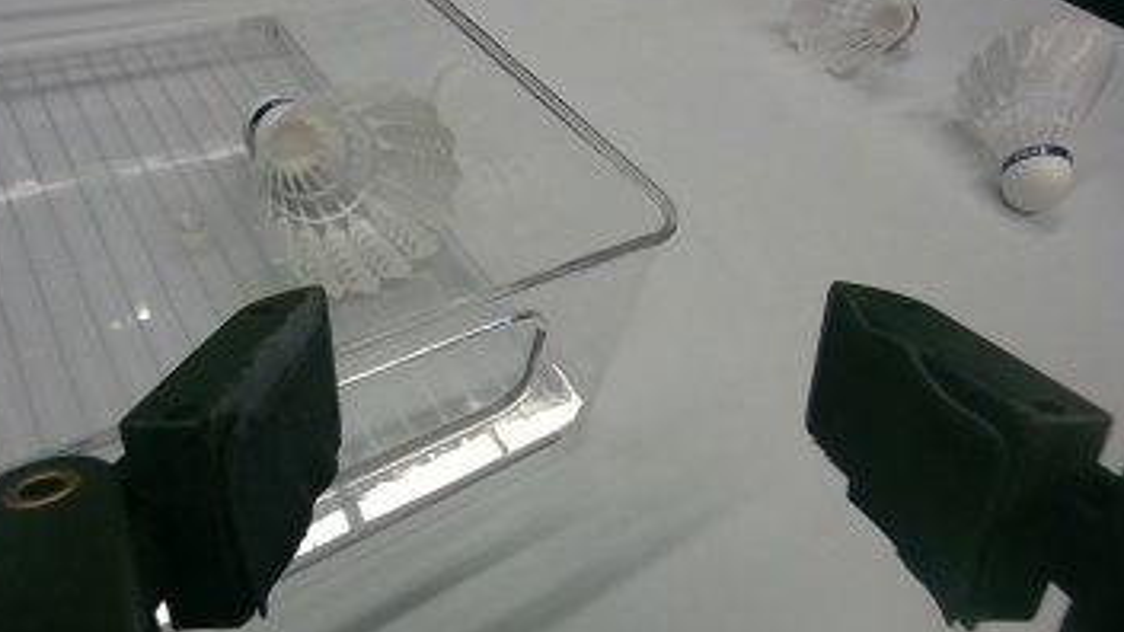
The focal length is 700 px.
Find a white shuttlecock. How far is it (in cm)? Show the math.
Location: (1032, 84)
Endpoints: (1000, 175), (1052, 27)
Size in the image = √((1052 - 1000)² + (175 - 27)²) = 157 px
Actual size ≈ 7.2 cm
Distance from the camera = focal length · actual size / size in the image = 700 · 7.2 / 157 = 32.1 cm
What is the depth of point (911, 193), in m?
0.318
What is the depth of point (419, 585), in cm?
16.8
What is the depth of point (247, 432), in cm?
7.3
